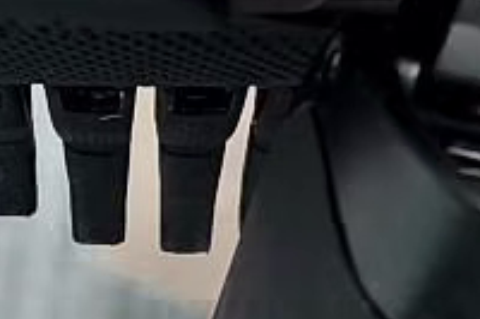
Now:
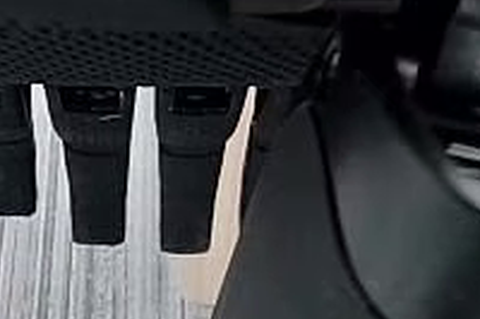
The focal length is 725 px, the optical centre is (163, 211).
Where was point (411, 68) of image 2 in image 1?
on the gripper
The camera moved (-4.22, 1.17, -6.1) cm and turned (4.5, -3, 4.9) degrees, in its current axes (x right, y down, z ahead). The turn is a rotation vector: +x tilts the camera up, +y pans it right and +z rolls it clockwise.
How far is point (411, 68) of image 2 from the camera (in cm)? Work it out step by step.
In image 1: it moves with the camera, so can't triangulate
Estimated depth ~ 6.2 cm
